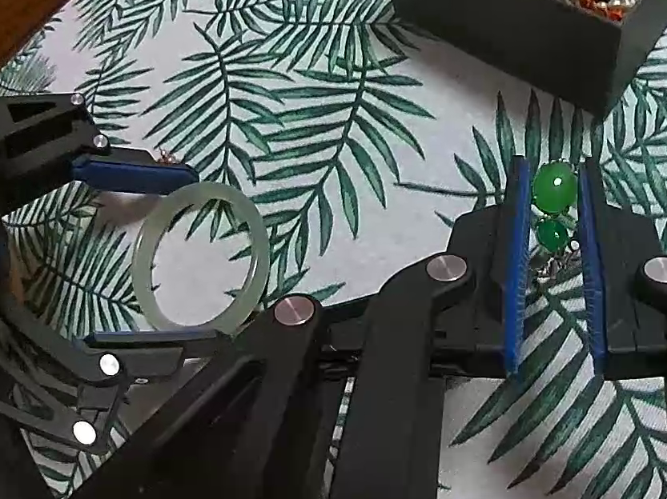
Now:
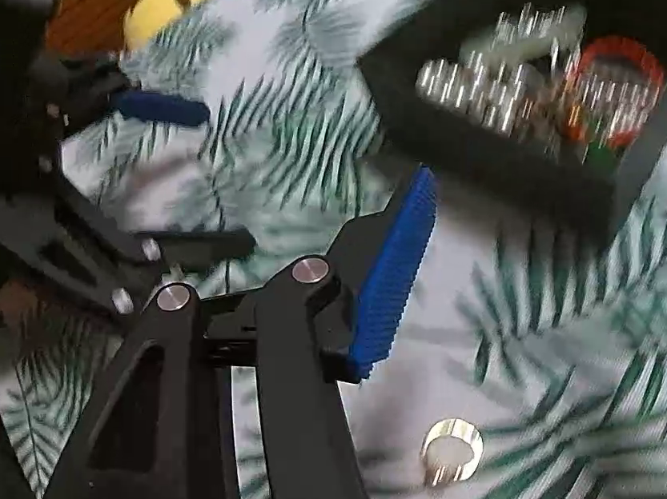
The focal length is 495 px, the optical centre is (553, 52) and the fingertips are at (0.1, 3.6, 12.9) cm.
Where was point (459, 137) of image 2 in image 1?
[468, 3]
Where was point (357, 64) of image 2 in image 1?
out of view
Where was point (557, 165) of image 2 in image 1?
[564, 6]
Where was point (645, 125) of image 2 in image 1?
[645, 0]
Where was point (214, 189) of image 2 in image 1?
[219, 60]
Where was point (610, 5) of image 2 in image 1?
out of view
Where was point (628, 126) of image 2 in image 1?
[629, 4]
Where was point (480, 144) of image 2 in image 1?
[488, 5]
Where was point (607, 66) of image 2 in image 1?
out of view
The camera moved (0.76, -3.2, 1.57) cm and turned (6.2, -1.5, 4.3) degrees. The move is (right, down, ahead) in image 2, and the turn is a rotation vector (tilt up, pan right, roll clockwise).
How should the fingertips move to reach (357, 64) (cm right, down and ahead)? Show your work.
In image 1: out of view, so can't triangulate
Depth by eye ≈ 20.7 cm
Right of the camera ≈ -8.7 cm
Down from the camera ≈ 0.5 cm
From the fingertips = (right, down, depth) − fingertips = (-8.7, 0.5, 20.7) − (0.1, 3.6, 12.9) = (-8.8, -3.1, 7.8) cm
Between the fingers? no
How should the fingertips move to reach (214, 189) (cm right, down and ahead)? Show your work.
In image 1: (219, 60)
Lens distortion: too large to triangulate
Depth by eye ≈ 21.7 cm
Right of the camera ≈ -18.7 cm
Down from the camera ≈ 7.6 cm
From the fingertips = (right, down, depth) − fingertips = (-18.7, 7.6, 21.7) − (0.1, 3.6, 12.9) = (-18.8, 4.0, 8.8) cm
Between the fingers? no
